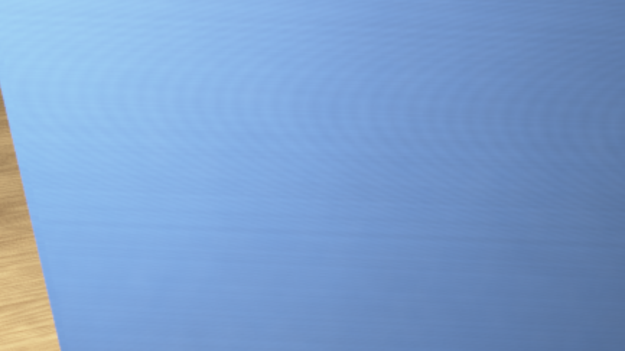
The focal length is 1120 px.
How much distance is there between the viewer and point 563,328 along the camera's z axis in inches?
25.93

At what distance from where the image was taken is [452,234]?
631mm

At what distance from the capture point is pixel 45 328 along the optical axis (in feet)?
2.662

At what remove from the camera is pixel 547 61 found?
0.564 metres

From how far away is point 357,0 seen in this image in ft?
1.836

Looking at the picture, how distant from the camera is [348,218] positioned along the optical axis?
2.077 ft

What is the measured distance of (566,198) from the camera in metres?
0.608

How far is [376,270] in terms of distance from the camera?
651 mm
